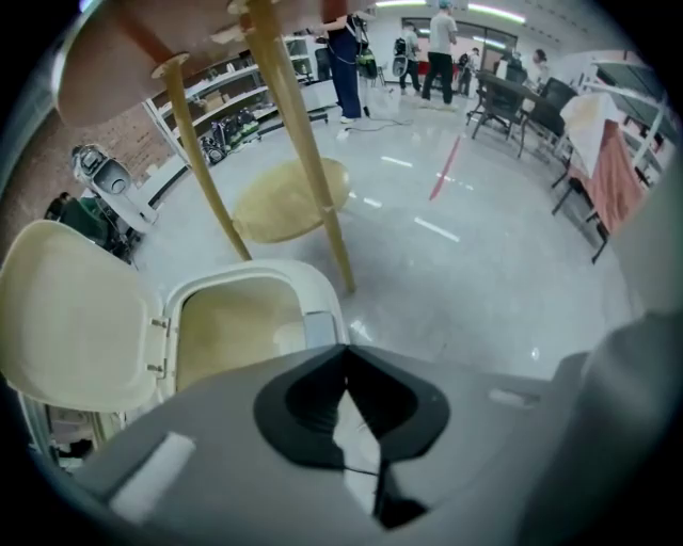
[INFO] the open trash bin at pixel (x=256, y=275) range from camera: 18.3 cm
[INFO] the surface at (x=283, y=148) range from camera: 126.2 cm
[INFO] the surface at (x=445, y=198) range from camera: 71.5 cm
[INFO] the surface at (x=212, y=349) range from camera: 21.5 cm
